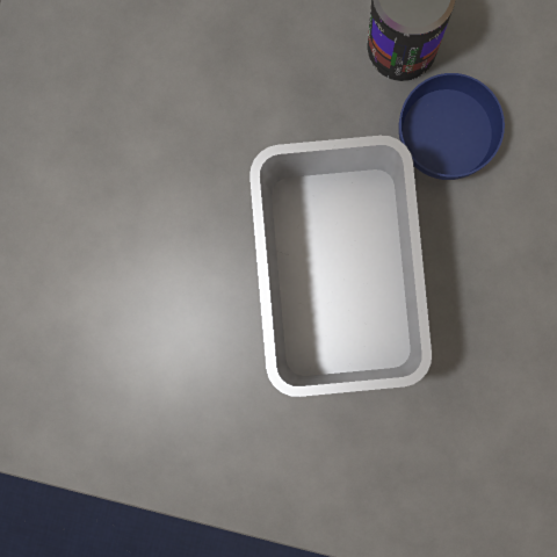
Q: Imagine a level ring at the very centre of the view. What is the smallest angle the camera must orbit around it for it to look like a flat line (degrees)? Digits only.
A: 84
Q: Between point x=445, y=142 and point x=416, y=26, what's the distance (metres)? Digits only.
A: 0.140
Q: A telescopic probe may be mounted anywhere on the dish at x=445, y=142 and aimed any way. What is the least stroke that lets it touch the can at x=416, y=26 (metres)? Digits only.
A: 0.012
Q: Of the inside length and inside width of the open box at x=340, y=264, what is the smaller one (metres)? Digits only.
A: 0.115
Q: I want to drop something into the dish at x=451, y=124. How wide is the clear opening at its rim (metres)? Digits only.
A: 0.091
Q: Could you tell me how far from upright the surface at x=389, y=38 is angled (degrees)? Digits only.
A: 0
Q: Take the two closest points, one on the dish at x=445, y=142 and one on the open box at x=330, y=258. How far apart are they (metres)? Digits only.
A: 0.013
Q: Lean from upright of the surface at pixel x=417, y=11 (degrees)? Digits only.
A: 90
